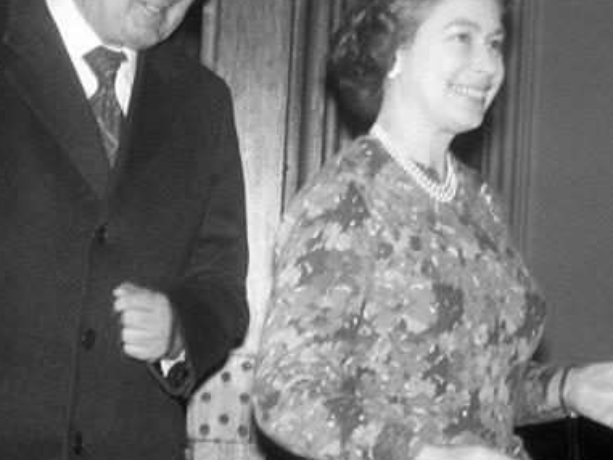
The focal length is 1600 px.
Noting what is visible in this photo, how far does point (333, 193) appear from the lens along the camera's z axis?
2390mm

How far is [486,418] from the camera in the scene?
7.96ft

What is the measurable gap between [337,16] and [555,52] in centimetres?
588

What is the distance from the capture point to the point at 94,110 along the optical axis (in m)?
2.55

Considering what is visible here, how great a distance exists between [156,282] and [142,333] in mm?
204

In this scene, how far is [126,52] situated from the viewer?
8.55 ft

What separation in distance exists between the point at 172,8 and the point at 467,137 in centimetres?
337

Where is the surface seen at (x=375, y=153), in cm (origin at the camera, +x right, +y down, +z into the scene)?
(11, -12, 247)

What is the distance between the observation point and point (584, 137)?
884 cm

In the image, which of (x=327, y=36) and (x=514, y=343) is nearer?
(x=514, y=343)

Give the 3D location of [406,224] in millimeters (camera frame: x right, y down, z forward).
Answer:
(150, -9, 2394)

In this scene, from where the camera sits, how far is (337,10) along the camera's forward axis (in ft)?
10.7

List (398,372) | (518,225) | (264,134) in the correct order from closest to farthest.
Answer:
(398,372), (264,134), (518,225)

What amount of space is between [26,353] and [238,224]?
0.49m

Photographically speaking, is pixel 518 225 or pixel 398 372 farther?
pixel 518 225

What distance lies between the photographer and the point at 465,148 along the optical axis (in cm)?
710

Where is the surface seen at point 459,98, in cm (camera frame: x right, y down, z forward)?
(24, -20, 248)

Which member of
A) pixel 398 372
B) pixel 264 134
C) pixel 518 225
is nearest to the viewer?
pixel 398 372

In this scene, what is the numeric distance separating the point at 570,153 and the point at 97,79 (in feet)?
21.6

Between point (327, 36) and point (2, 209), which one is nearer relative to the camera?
point (2, 209)

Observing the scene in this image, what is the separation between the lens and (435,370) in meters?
2.35

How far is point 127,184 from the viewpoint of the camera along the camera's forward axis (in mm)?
2525
